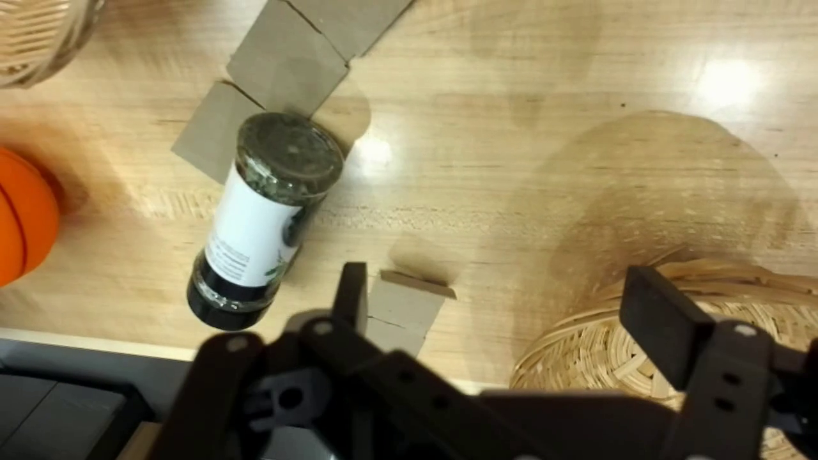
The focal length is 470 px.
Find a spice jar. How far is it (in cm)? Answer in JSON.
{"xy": [255, 223], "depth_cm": 21.2}
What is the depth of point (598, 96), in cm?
20.0
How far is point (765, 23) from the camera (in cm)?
17.4
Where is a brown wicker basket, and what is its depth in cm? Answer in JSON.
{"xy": [576, 358], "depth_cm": 28.0}
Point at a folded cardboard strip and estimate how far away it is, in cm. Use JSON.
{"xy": [287, 60], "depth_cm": 21.5}
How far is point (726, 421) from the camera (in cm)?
7.8
